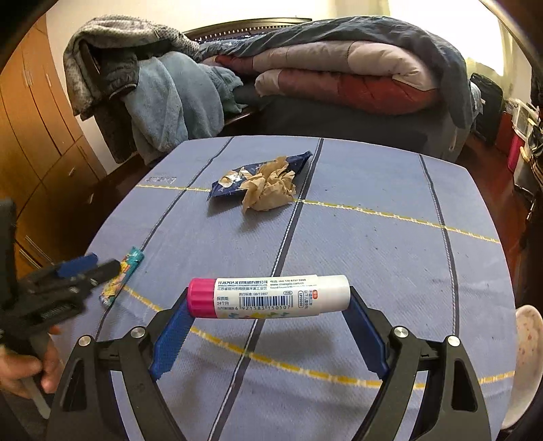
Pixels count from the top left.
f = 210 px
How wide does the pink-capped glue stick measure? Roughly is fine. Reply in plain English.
That'd be about 21 millimeters.

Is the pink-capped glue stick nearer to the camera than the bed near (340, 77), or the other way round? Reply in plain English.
The pink-capped glue stick, it seems.

